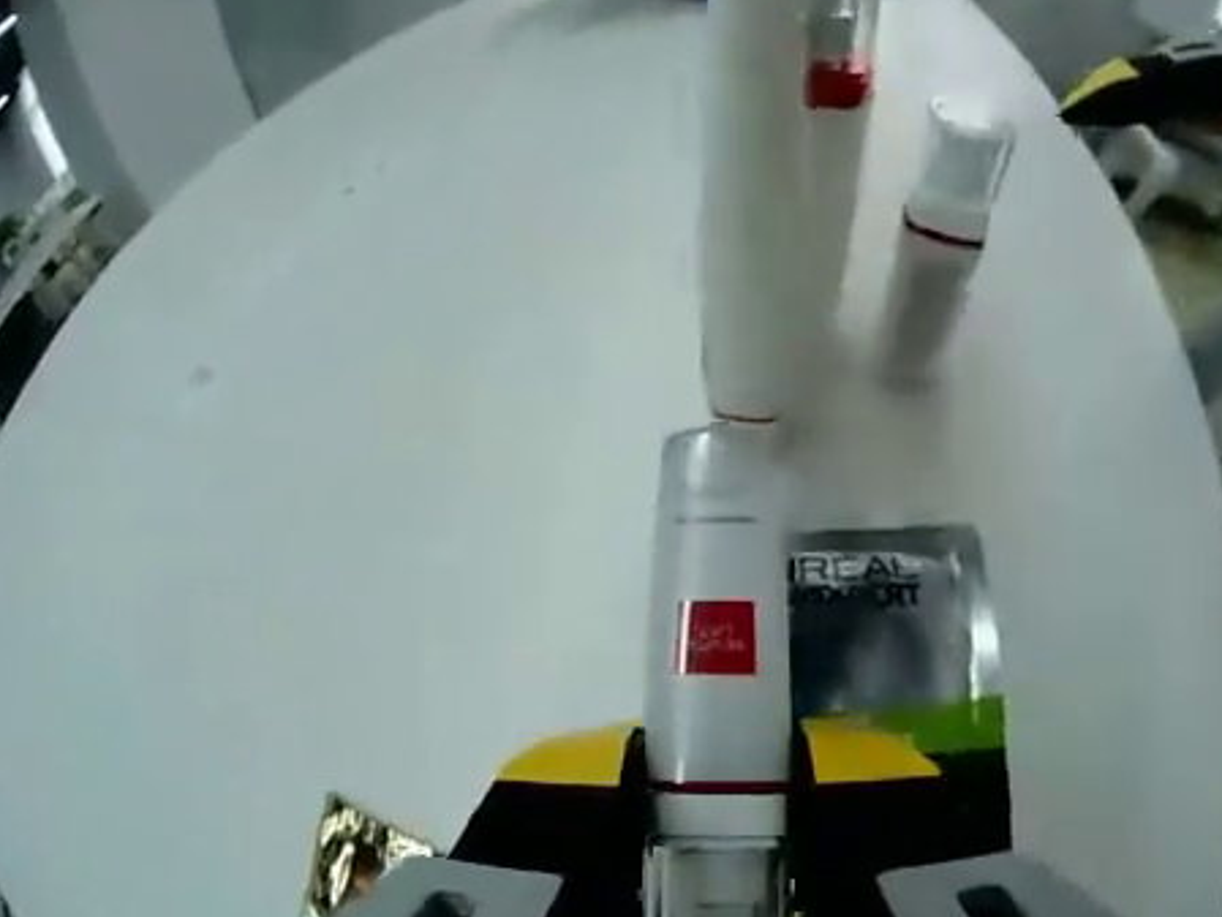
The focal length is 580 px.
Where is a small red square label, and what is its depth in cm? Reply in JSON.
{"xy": [717, 629], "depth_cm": 11.2}
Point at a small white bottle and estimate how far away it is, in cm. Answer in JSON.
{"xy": [948, 208], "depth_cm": 15.2}
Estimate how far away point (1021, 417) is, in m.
0.225
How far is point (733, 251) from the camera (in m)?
0.127
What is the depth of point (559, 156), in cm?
35.9
